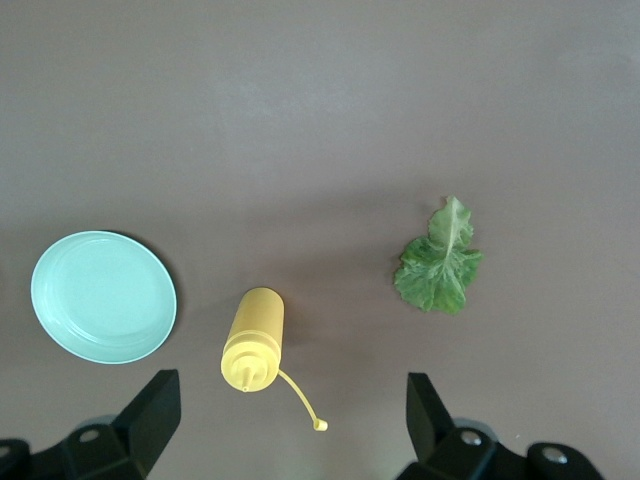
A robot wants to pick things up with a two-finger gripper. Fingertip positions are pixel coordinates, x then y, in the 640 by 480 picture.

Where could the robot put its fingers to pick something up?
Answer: [[213, 353], [291, 361]]

